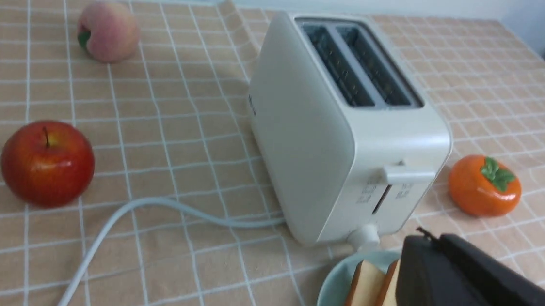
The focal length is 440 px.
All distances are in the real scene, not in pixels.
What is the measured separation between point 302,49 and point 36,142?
10.07 inches

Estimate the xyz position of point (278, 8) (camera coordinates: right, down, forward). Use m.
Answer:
(0.011, -0.266, 0.811)

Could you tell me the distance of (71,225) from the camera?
40.8 cm

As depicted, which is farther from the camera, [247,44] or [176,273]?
[247,44]

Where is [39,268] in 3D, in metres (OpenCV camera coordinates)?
(-0.202, 0.100, 0.376)

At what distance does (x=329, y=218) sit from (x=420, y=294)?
30.8cm

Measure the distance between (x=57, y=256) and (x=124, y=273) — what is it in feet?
0.198

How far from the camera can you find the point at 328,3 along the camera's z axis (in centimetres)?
84.2

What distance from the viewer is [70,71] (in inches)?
21.12

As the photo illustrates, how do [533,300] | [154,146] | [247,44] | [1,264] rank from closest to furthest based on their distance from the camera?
[533,300], [1,264], [154,146], [247,44]

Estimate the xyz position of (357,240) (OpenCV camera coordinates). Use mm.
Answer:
(86, 89, 444)

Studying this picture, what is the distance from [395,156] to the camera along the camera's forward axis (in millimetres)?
384

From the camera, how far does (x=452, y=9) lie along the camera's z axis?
3.166ft

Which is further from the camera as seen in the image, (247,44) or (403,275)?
(247,44)

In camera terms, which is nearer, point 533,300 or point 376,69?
point 533,300

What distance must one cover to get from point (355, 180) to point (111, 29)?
346 mm

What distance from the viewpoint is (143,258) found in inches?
16.12

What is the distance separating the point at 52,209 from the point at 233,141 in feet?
0.711

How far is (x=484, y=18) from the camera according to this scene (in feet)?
3.392

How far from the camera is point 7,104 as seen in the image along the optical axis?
47.4 centimetres

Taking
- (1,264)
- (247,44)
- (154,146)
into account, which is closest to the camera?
(1,264)

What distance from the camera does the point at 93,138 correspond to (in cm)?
47.8

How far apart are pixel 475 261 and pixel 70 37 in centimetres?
60.0
